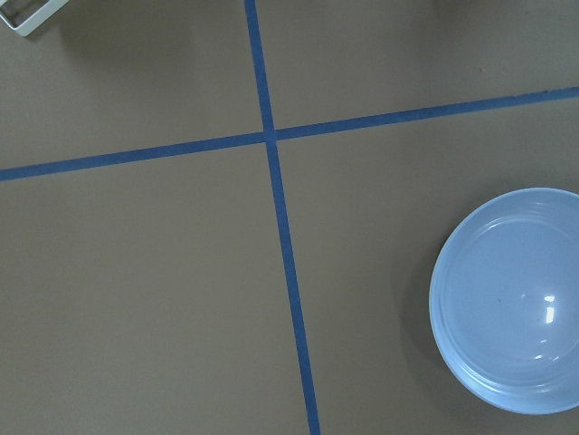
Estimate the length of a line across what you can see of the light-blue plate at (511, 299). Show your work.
True size ≈ 19.4 cm
Opposite edges: (503, 194), (503, 409)
Apparent size = 409 - 194 = 215 px
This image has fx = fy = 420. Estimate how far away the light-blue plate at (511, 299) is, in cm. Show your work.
Depth = focal length * true size / apparent size = 420 * 19.4 / 215 = 37.9 cm
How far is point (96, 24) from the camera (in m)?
0.38
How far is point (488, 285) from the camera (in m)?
0.39
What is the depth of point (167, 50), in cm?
38.0
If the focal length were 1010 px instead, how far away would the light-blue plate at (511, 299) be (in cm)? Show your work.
Depth = focal length * true size / apparent size = 1010 * 19.4 / 215 = 91.1 cm
